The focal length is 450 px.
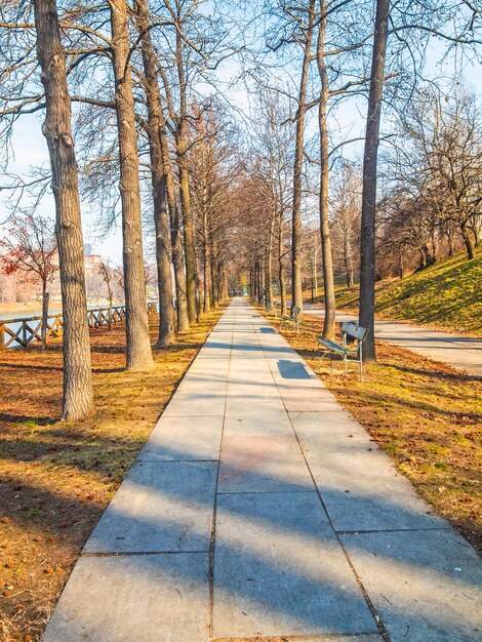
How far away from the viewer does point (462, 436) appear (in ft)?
17.1

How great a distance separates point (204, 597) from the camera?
8.11 ft

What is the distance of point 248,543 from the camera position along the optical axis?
300 cm

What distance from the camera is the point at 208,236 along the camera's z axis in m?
26.7

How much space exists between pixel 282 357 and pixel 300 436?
5539mm

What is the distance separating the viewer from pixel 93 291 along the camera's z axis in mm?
39125

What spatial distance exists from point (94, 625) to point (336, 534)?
1627 mm

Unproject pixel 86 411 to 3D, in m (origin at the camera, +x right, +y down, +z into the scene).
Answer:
(-2.06, 1.21, 5.98)

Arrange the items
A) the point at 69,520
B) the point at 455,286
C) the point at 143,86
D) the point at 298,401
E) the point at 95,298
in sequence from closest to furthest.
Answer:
the point at 69,520
the point at 298,401
the point at 143,86
the point at 455,286
the point at 95,298

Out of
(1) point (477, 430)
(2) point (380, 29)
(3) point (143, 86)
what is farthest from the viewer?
(3) point (143, 86)

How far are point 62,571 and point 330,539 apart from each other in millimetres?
1737

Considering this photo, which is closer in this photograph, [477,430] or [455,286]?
[477,430]

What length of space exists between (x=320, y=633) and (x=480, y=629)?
800 millimetres

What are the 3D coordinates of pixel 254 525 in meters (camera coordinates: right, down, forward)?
(0.10, 1.47, 3.22)

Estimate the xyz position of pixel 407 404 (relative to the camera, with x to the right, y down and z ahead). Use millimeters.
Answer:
(2431, 1219, 6527)

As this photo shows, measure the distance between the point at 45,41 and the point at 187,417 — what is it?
507cm

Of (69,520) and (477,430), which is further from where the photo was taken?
(477,430)

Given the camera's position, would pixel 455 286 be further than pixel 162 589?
Yes

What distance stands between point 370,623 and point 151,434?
3.50m

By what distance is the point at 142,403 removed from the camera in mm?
6805

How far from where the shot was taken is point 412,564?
108 inches

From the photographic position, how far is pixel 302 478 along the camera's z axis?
402 centimetres

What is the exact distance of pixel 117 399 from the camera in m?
7.03
